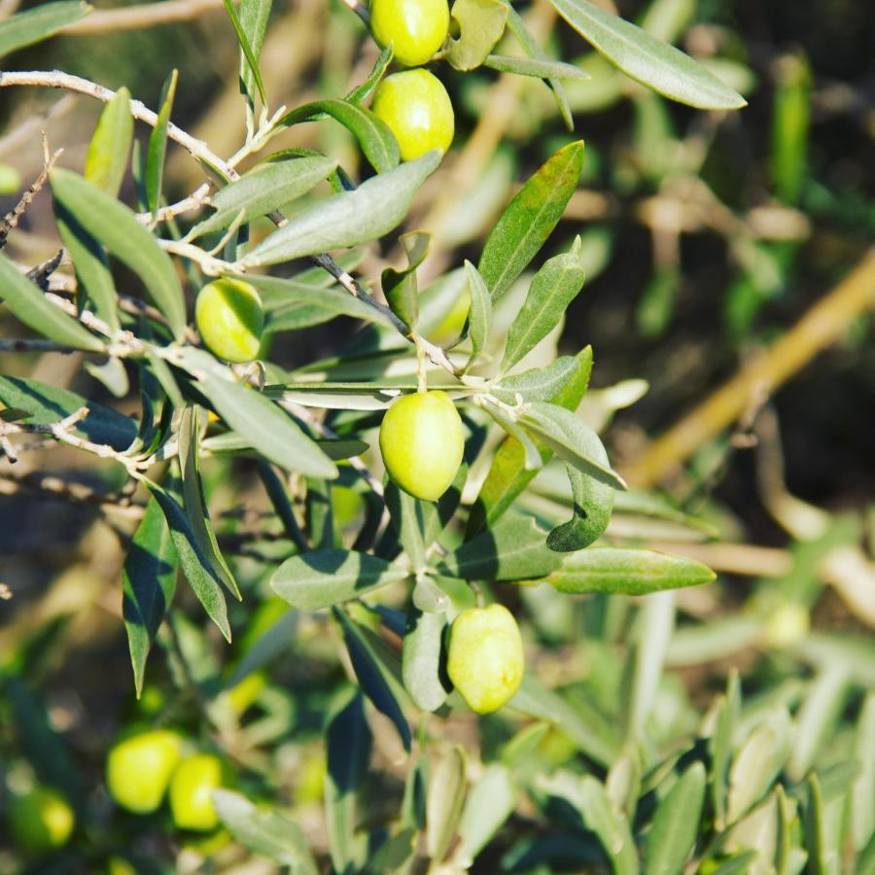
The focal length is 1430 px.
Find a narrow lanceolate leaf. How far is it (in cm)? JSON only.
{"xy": [348, 216], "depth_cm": 29.2}
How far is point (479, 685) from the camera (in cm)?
31.8
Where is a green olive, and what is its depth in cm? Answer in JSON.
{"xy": [422, 443], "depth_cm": 29.0}
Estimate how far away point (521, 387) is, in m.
0.31
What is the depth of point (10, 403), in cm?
32.6
